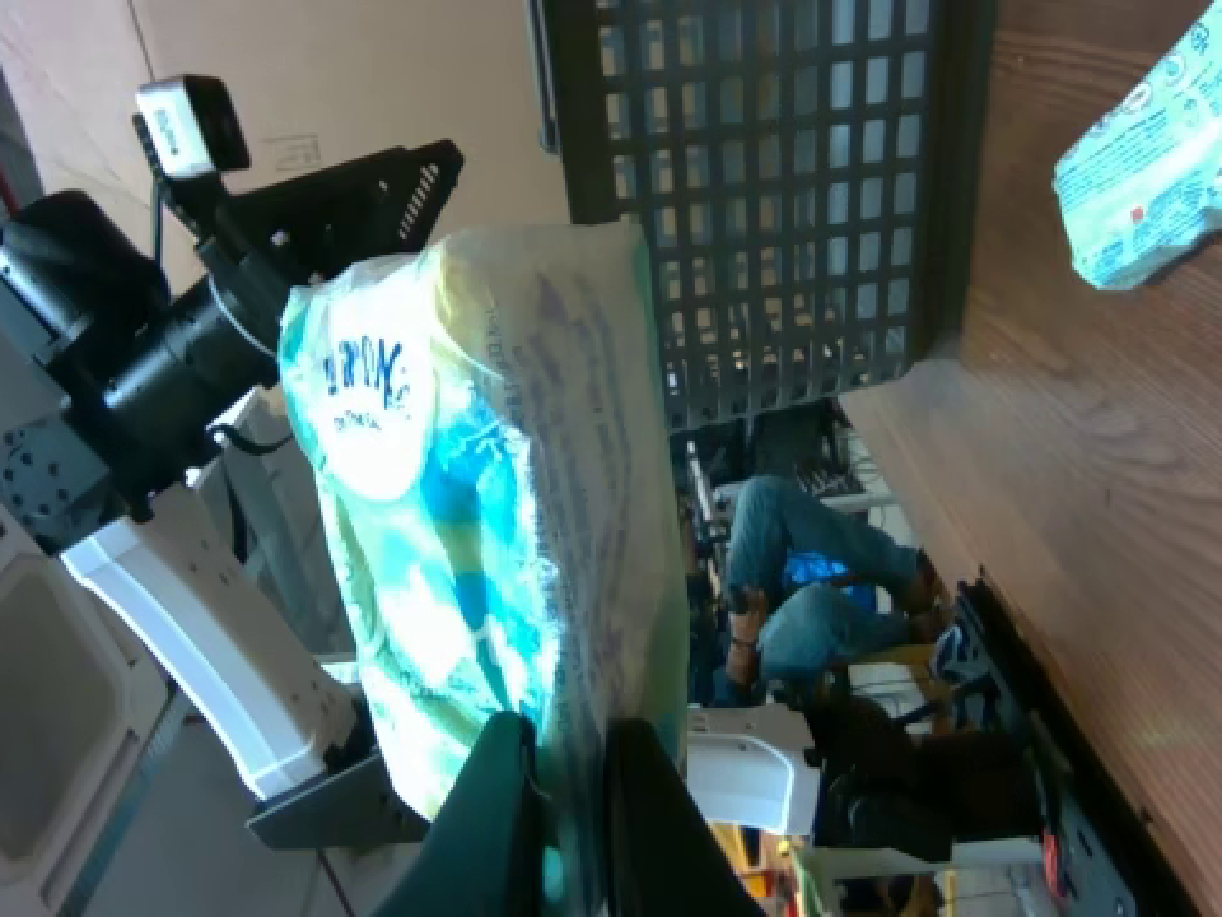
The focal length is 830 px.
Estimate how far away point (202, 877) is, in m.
4.045
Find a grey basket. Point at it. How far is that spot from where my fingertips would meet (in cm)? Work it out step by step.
Where the fingertips would meet: pixel (594, 758), depth ≈ 9.5 cm
Grey basket: pixel (742, 105), depth ≈ 49.9 cm
Ahead = object depth − fingertip depth = 49.9 − 9.5 = 40.4 cm
Right of the fingertips ≈ 8.9 cm
Down from the fingertips ≈ -24.6 cm
Total distance = √(ahead² + right² + down²) = √(40.4² + 8.9² + (-24.6)²) = 48.1 cm
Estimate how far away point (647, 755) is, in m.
0.080
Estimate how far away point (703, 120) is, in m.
0.501
